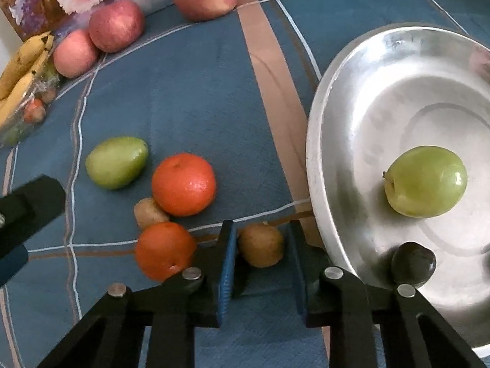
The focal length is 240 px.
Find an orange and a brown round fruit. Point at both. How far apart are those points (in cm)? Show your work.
Orange: at (183, 181), depth ~ 13.1 cm
Brown round fruit: at (260, 242), depth ~ 11.6 cm
Gap across the image ~ 5.2 cm
Depth gap = 13.1 - 11.6 = 1.5 cm
Total distance = sqrt(gap across the image**2 + depth gap**2) = sqrt(5.2**2 + 1.5**2) = 5.4 cm
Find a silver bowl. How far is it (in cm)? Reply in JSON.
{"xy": [402, 88], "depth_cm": 15.6}
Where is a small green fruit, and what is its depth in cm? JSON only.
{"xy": [426, 181], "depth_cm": 9.9}
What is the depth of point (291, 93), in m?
0.168
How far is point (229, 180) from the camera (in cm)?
15.5
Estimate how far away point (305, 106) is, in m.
0.162
